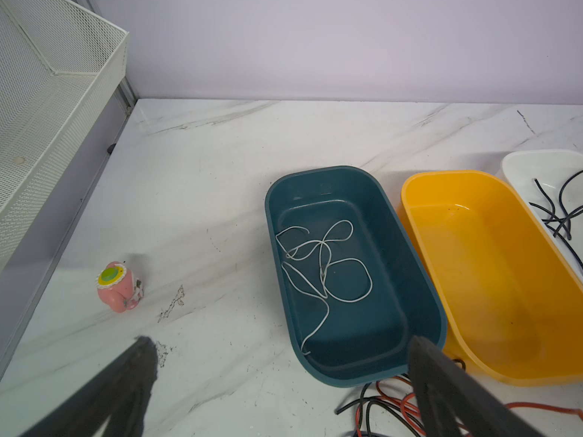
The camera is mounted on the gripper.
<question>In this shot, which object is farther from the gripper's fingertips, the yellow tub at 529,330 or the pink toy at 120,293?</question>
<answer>yellow tub</answer>
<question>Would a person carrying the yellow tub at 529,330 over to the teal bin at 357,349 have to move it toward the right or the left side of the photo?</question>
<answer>left</answer>
